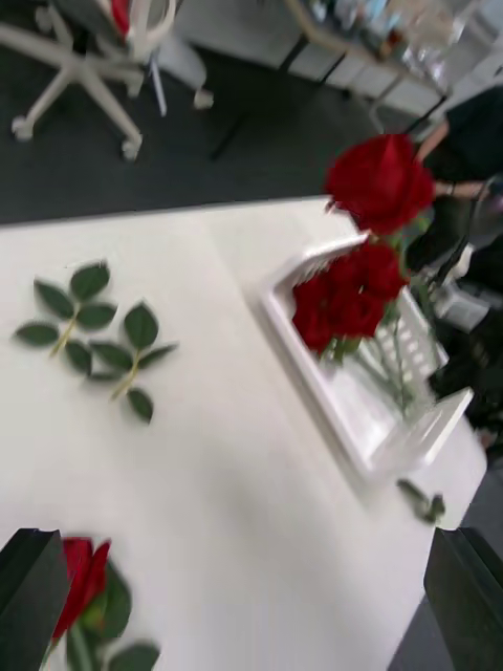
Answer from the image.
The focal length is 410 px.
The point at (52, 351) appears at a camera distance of 45cm.
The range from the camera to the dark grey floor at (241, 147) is 219cm.
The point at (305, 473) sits 60cm from the camera.
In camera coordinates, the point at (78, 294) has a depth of 49cm.
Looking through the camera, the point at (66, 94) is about 161cm away.
